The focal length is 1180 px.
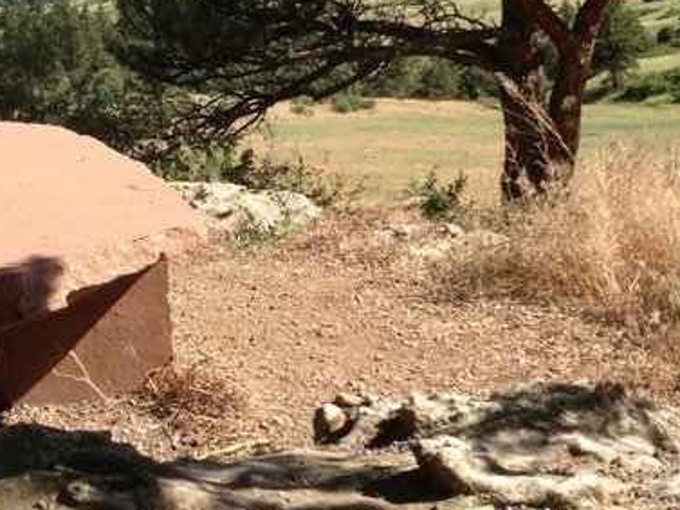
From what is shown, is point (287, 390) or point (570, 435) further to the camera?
point (287, 390)

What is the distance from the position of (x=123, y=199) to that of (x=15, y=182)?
1.52 feet

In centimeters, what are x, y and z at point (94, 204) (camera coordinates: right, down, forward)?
(-78, -16, 372)

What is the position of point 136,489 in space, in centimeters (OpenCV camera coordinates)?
(-34, 39, 198)

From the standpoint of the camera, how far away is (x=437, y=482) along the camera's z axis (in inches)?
87.5

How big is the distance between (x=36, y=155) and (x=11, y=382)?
4.37 feet

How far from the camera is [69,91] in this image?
24956 mm

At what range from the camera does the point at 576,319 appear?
14.8 feet

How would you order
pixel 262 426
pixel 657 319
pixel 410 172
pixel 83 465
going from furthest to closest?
pixel 410 172, pixel 657 319, pixel 262 426, pixel 83 465

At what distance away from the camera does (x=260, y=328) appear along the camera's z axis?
432cm

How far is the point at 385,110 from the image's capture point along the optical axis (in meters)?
34.6

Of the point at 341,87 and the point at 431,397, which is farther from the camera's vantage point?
the point at 341,87

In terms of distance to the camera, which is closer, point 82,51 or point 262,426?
point 262,426

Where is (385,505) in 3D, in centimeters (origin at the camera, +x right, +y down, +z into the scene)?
(8, 45, 214)

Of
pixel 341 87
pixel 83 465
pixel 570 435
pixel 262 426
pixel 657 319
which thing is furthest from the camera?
pixel 341 87

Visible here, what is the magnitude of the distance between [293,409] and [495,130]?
1032 inches

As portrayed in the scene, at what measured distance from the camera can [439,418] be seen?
8.93ft

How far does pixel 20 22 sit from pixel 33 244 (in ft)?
80.5

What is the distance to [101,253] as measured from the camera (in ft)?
10.6

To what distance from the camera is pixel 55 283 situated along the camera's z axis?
3.01 metres

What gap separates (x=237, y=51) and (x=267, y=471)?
7.20 metres

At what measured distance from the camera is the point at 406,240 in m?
5.90

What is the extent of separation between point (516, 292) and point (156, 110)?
621 centimetres
